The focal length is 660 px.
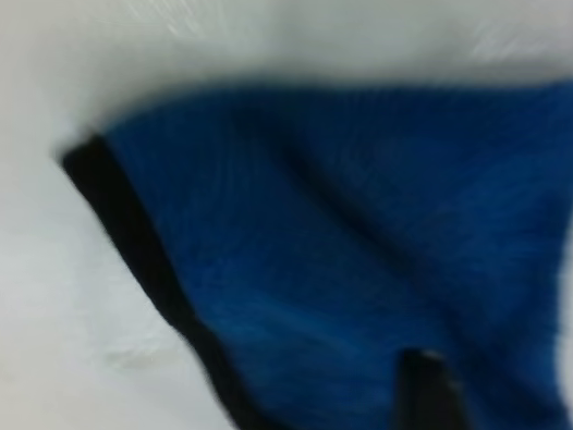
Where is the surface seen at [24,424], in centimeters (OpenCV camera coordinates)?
(-7.4, 5.9, 18.7)

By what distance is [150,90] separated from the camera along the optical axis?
0.474 feet

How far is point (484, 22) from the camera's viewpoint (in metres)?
0.15

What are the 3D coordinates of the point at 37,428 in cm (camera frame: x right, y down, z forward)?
(-7.1, 6.1, 18.8)

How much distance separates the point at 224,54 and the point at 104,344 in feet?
0.28

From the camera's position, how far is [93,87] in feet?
0.46

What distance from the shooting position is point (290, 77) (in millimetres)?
148

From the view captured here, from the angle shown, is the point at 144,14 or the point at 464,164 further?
the point at 464,164

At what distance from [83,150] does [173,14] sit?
0.122 ft

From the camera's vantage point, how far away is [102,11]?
13.4 cm

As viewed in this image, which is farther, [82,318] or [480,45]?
[82,318]

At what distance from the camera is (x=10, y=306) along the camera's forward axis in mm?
168

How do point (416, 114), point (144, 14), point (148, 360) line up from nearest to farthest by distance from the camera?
point (144, 14)
point (416, 114)
point (148, 360)

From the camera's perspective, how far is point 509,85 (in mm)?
157

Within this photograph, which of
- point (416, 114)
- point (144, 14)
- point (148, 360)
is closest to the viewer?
point (144, 14)

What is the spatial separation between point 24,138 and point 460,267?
0.372ft

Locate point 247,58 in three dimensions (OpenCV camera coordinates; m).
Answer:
(-0.008, -0.034, 0.144)

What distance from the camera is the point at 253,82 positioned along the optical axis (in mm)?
147

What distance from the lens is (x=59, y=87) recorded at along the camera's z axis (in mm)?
141

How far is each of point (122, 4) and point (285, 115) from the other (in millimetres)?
43

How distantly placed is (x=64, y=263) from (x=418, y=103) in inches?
3.71

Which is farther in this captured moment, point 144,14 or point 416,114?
point 416,114

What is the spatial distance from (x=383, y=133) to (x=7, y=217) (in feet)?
0.30
